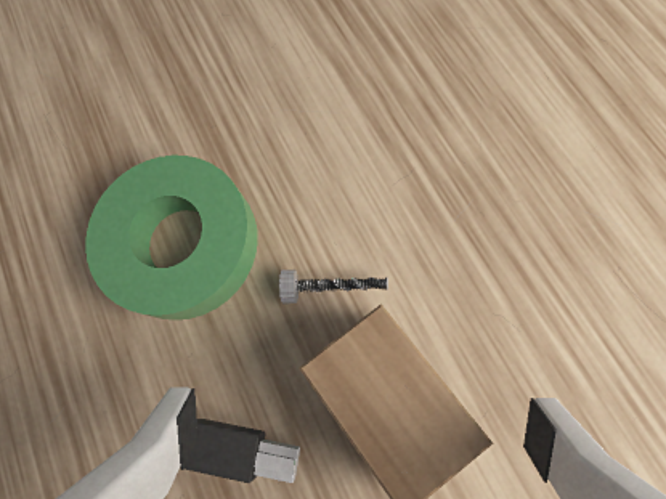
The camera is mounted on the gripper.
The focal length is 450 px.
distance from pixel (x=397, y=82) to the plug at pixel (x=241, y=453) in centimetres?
roughly 18 centimeters
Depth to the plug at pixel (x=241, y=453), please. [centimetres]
roughly 17 centimeters
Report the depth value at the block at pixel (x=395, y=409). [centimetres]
roughly 14 centimeters
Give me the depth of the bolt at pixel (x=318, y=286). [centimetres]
roughly 18 centimeters
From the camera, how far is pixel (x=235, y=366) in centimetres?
roughly 19 centimeters
